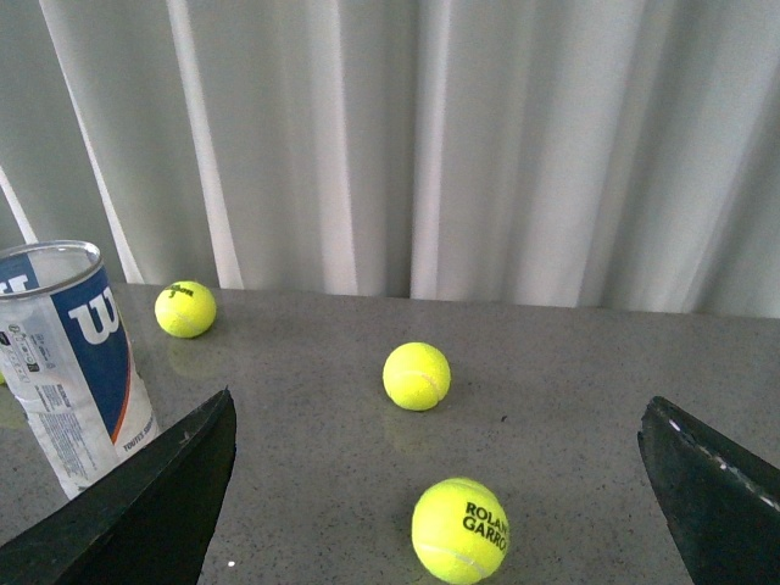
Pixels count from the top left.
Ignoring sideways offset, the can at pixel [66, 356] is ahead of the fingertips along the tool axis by 0.15 m.
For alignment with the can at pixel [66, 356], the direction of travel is left.
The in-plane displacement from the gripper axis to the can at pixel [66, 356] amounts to 0.20 m to the left and 0.10 m down.
